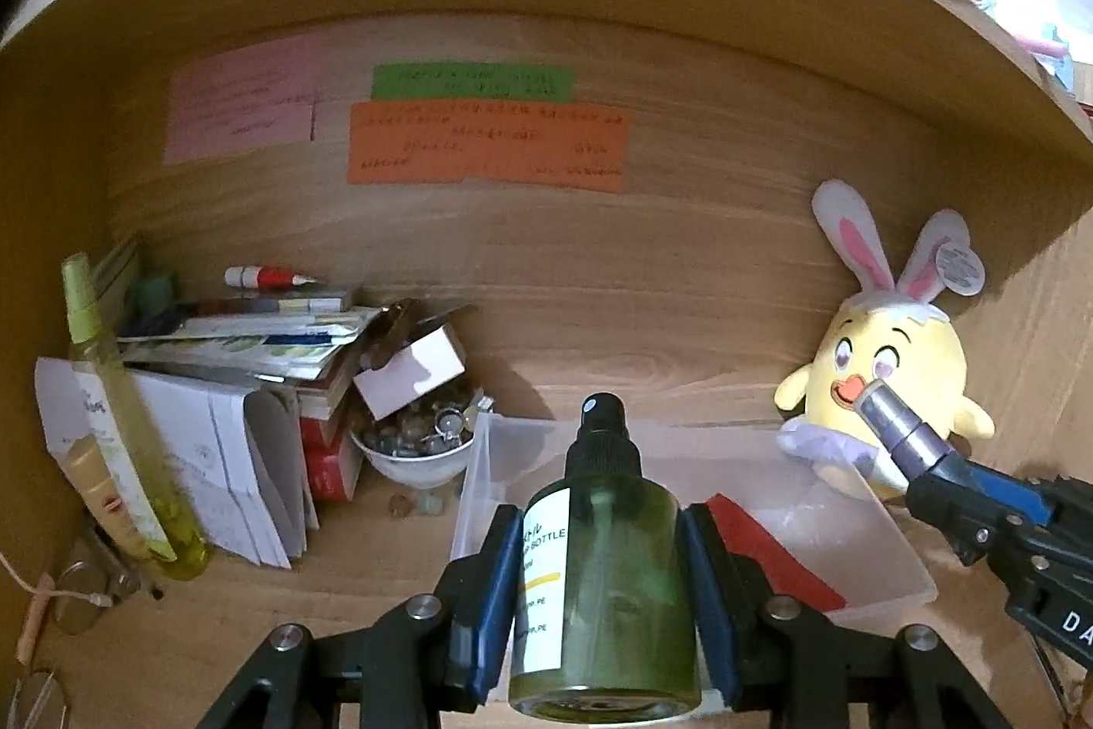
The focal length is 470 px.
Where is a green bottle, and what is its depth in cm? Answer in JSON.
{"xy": [603, 649], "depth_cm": 7.8}
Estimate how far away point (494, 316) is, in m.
0.364
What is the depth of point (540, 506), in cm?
10.6
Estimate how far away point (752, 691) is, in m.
0.063
